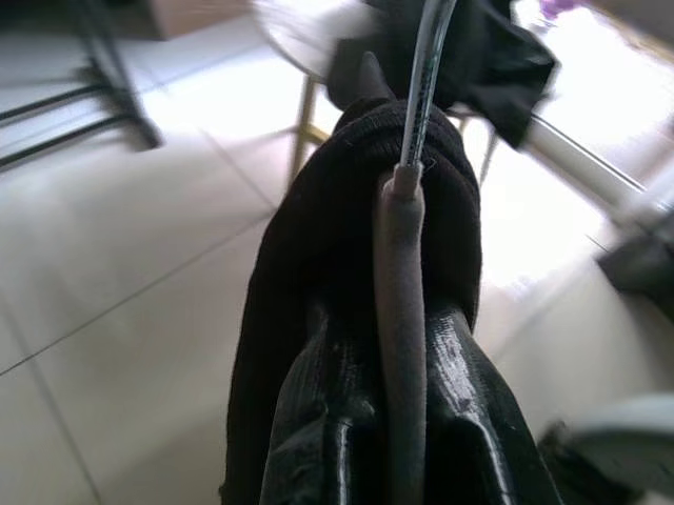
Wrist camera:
What is the distance between the camera and the surface at 17,140?
A. 1685 millimeters B. 1040 millimeters
Answer:
B. 1040 millimeters
At what distance from the camera does the surface at 585,157 appear?
A. 1132 millimeters B. 456 millimeters C. 718 millimeters
Answer:
A. 1132 millimeters
ok so the surface at 352,323 and the surface at 620,219, which one is further away from the camera in this shot
A. the surface at 352,323 B. the surface at 620,219
Answer:
B. the surface at 620,219
Say how far the surface at 620,219 is from the surface at 343,147.
A. 2605 millimeters B. 1244 millimeters
Answer:
B. 1244 millimeters
